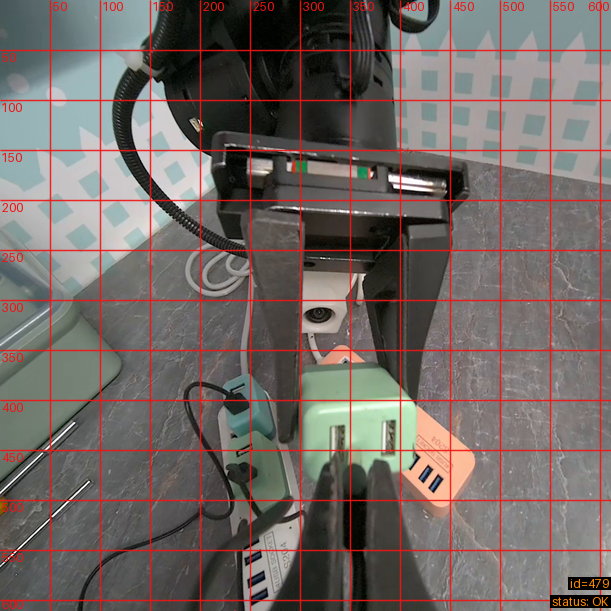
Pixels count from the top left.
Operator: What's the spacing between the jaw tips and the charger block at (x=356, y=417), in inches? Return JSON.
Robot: {"estimate_in": 1.0}
